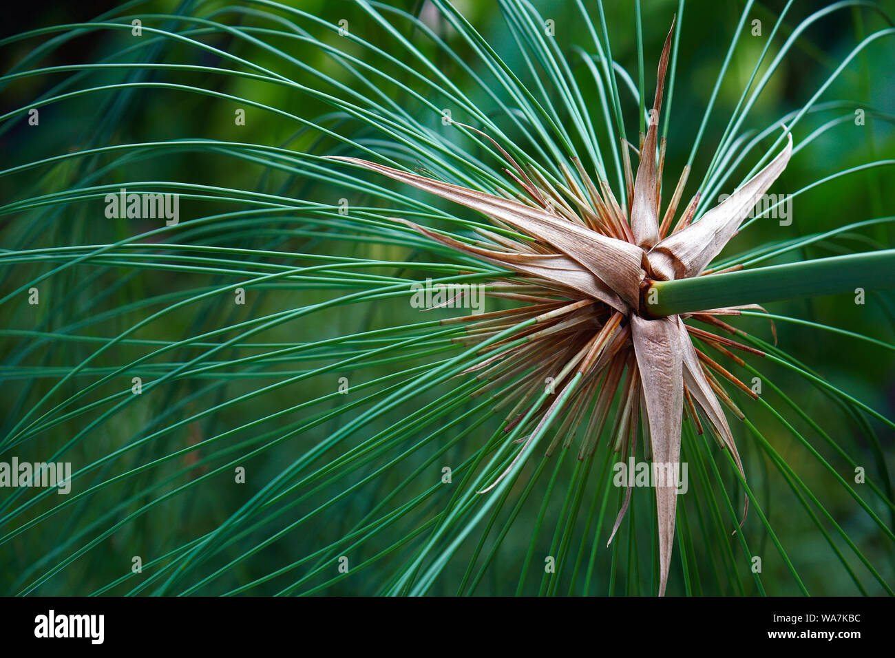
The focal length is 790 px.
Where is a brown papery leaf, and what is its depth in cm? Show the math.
Pixel: (542, 228)
Edges: (328, 155), (641, 274)
Size in pixels = sqrt((641 - 328)^2 + (274 - 155)^2) = 335 px
Physical size ≈ 10.0 cm
Distance from the camera = focal length * physical size / size in pixels = 790 * 10.0 / 335 = 23.6 cm
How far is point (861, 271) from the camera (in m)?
0.193
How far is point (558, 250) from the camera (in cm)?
24.1
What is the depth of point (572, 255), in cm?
23.5
